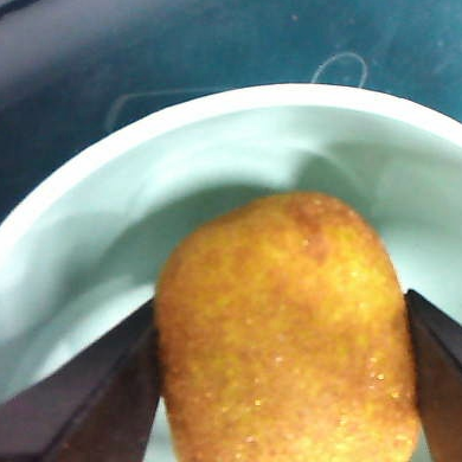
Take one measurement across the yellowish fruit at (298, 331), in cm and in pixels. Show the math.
True span ≈ 4.8 cm
Edges: (159, 346), (407, 321)
Span in the image = √((407 - 159)² + (346 - 321)²) = 249 px
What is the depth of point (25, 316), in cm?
10.7
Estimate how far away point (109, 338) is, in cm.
10.0
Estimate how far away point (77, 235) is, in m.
0.112
